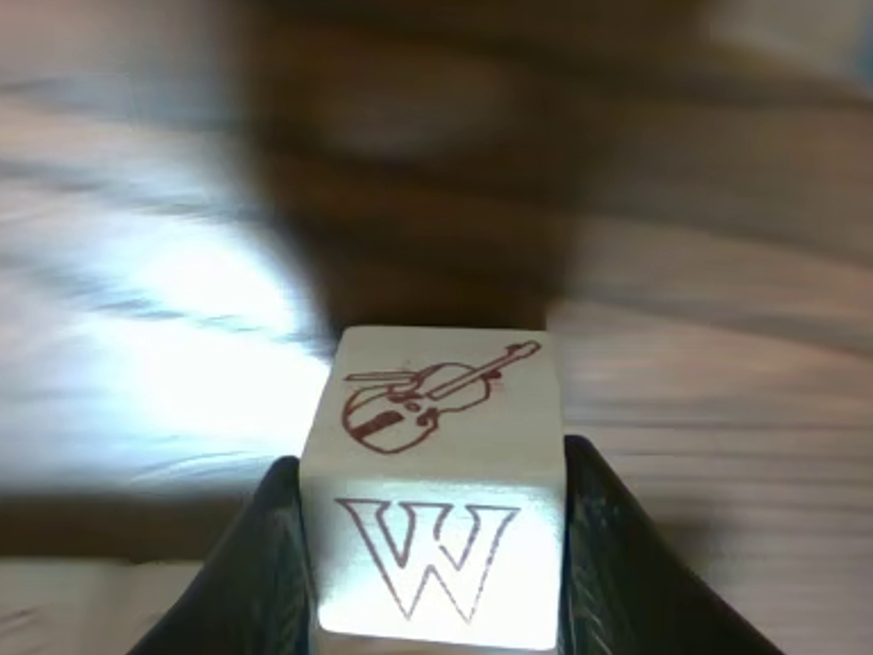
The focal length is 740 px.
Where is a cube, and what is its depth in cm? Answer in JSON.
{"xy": [431, 468], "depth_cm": 8.6}
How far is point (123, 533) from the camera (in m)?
0.124
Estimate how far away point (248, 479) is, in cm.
12.1
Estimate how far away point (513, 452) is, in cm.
8.7
